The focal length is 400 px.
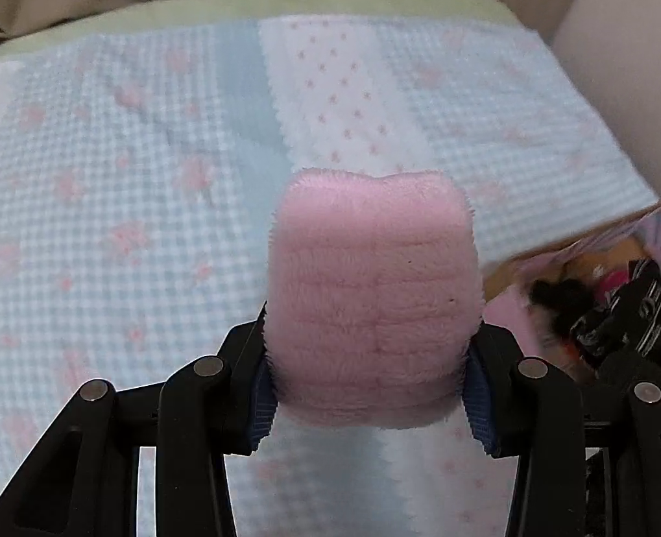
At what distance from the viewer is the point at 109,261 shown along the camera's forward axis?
15.11 inches

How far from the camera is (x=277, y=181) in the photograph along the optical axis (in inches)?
17.37

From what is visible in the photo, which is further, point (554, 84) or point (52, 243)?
point (554, 84)

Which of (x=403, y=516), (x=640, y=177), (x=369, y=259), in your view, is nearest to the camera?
(x=369, y=259)

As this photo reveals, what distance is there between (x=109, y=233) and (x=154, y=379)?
16.6 cm

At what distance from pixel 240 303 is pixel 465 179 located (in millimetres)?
305

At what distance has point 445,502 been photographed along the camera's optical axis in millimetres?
330

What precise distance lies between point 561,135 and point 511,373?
591 millimetres

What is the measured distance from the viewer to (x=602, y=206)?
0.47 m

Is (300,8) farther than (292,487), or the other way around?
(300,8)

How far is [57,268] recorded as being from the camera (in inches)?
14.60

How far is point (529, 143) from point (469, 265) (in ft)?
1.67

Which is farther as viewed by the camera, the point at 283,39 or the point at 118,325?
the point at 283,39

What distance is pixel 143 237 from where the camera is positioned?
39.8cm

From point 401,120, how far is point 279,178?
0.18 metres

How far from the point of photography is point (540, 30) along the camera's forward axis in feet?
2.51

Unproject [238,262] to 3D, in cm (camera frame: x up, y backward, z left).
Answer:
(0.5, -40.2, 9.4)

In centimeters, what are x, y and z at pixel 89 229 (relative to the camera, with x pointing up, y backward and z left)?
(3.1, -39.2, 27.3)

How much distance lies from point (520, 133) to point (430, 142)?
0.15 meters

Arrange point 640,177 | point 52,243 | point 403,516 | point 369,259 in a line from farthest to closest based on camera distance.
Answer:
1. point 640,177
2. point 52,243
3. point 403,516
4. point 369,259

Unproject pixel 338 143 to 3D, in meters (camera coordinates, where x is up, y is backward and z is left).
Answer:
(0.151, -0.469, -0.009)

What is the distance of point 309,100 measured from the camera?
49.1 cm

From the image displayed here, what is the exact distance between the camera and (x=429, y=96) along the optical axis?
518 mm
